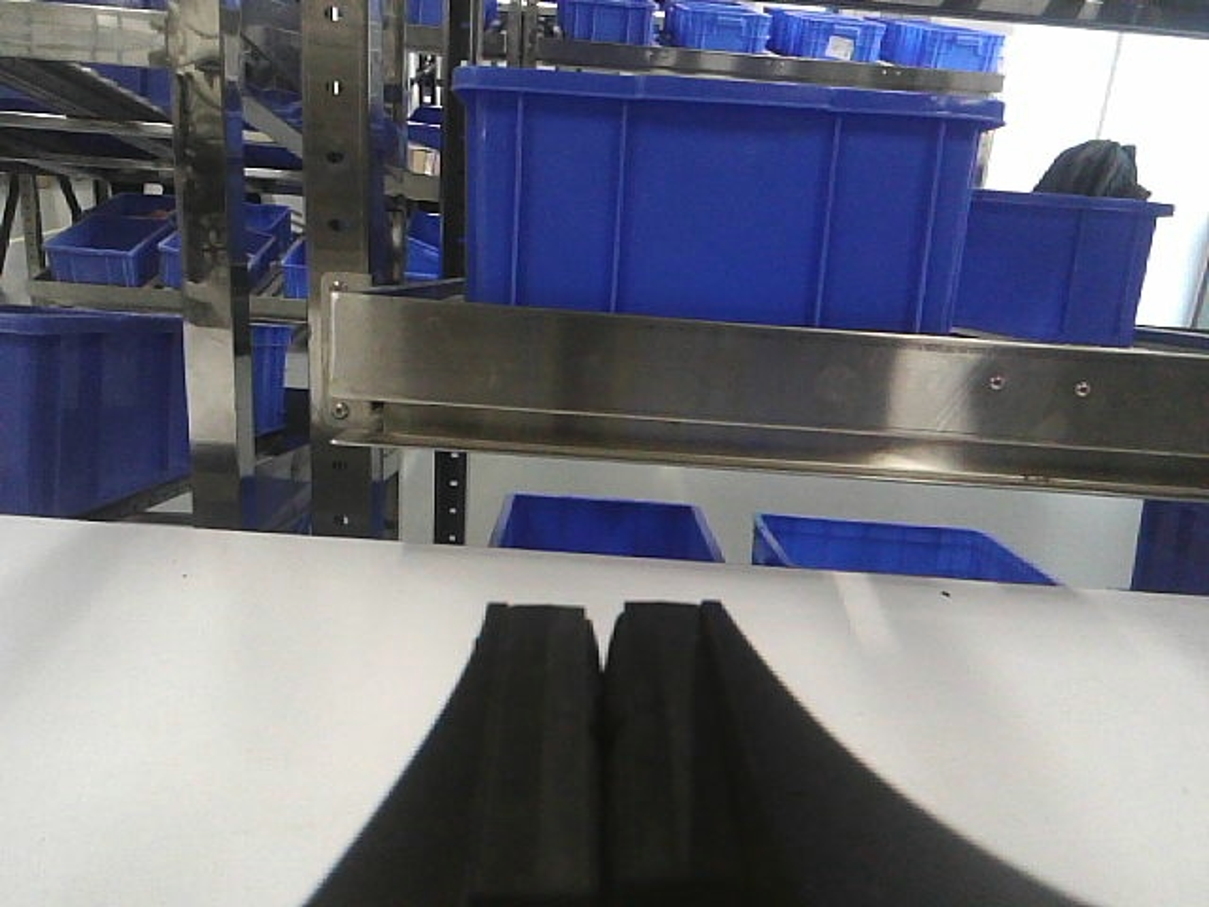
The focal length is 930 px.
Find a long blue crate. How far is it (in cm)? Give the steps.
Position in the image: (720, 199)
Opposite edges: (470, 184), (965, 216)
Size in the image = √((965 − 470)² + (216 − 184)²) = 496 px
Actual size ≈ 32.7 cm
Depth = focal length × actual size ÷ size in the image = 930 × 32.7 ÷ 496 = 61.3 cm
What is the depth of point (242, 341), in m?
0.735
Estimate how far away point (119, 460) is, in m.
0.872
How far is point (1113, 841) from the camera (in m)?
0.429
